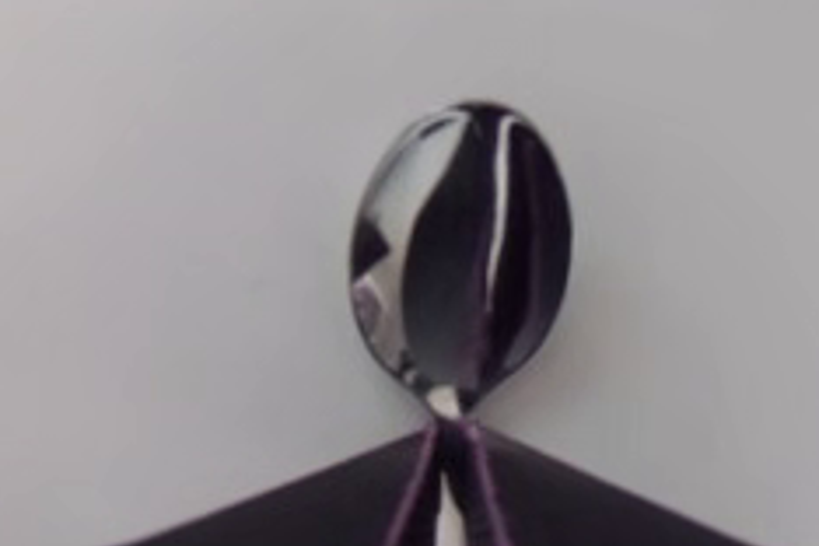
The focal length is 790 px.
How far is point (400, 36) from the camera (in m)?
0.102
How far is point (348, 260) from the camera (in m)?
0.106
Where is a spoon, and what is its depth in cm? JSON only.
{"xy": [460, 250], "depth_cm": 9.9}
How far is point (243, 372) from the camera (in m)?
0.107
